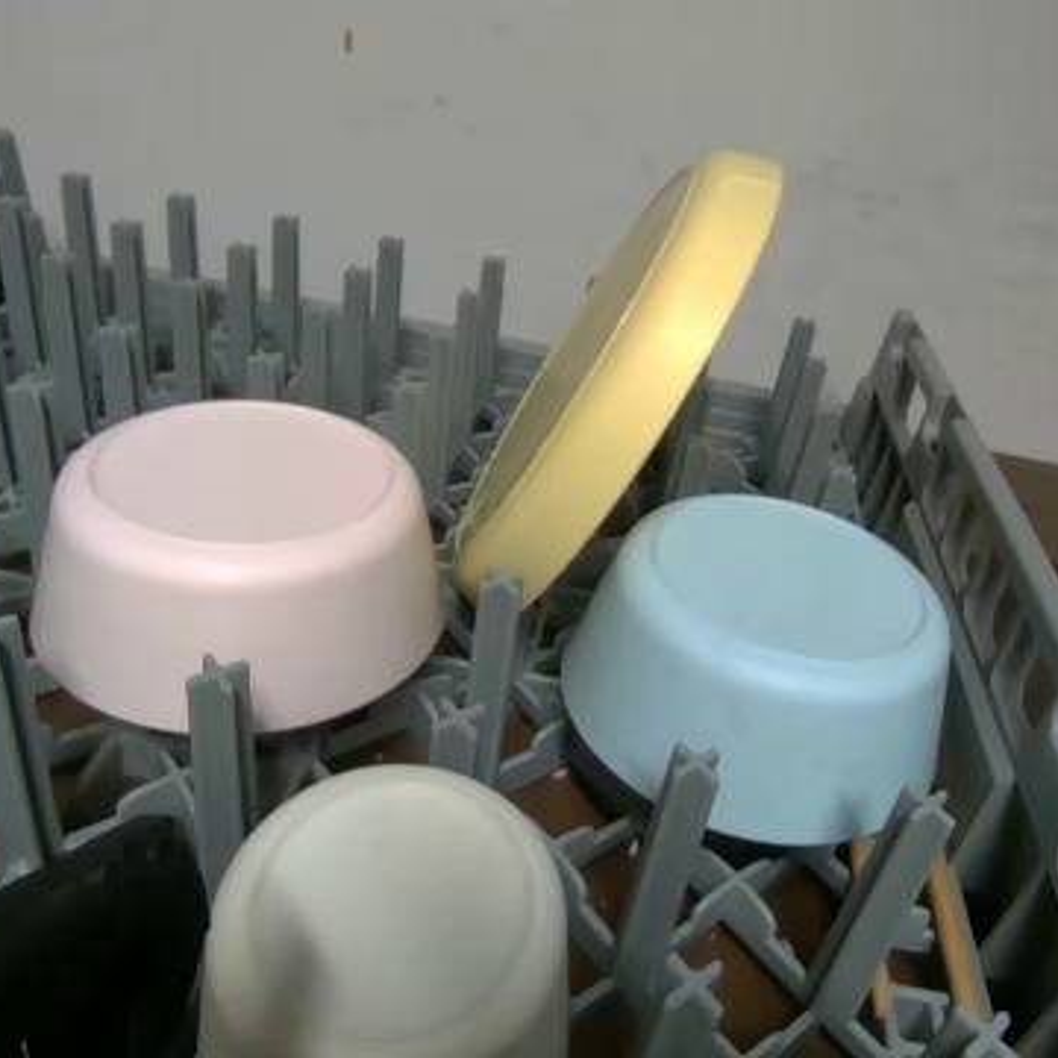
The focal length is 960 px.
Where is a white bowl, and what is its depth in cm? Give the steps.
Location: (242, 542)
Endpoints: (39, 565), (436, 565)
Size in pixels = 436 - 39 = 397 px
Physical size: about 10.4 cm
Distance from the camera = focal length * physical size / size in pixels = 960 * 10.4 / 397 = 25.1 cm
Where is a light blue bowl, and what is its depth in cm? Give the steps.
Location: (756, 648)
Endpoints: (597, 588), (936, 751)
Size in pixels = sqrt((936 - 597)^2 + (751 - 588)^2) = 376 px
Physical size: about 10.3 cm
Distance from the camera = focal length * physical size / size in pixels = 960 * 10.3 / 376 = 26.3 cm
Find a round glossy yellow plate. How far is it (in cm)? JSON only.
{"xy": [612, 380], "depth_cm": 25.1}
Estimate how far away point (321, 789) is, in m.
0.169
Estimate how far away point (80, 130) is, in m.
0.565
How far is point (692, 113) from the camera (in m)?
0.535
